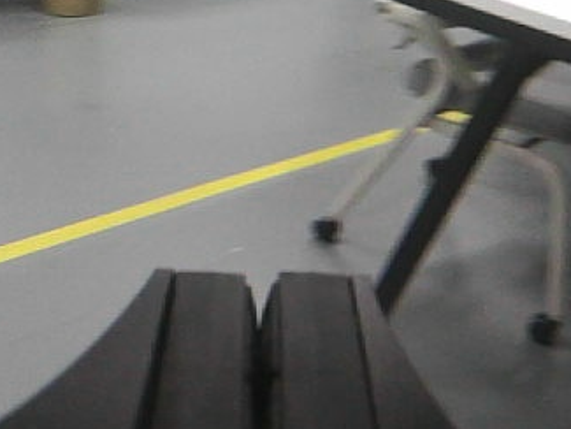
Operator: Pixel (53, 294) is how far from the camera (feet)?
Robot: Looks like 5.4 ft.
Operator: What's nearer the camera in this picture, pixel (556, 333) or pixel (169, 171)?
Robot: Pixel (556, 333), by the look of it.
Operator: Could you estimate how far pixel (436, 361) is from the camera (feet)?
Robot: It's about 5.3 ft away.
